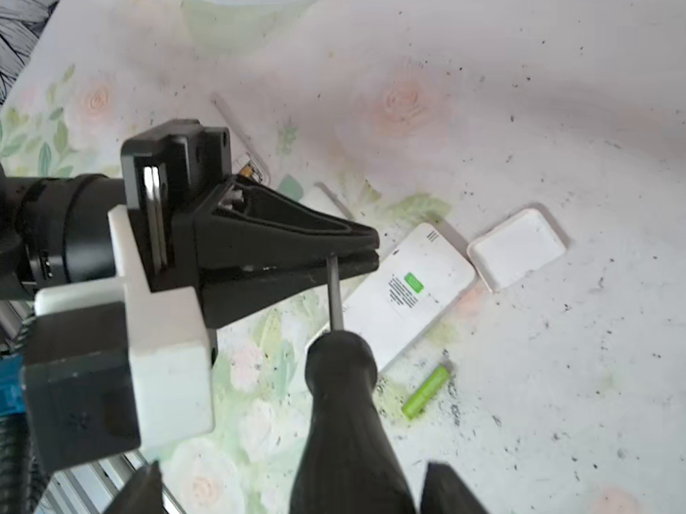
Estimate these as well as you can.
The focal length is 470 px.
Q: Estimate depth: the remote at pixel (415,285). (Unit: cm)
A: 35.2 centimeters
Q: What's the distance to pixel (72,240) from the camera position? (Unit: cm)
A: 19.4 centimeters
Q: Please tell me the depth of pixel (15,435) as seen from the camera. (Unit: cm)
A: 11.9 centimeters
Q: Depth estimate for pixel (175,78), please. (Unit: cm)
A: 49.4 centimeters
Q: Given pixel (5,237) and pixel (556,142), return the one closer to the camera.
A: Pixel (5,237)
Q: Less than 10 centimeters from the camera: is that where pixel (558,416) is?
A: No
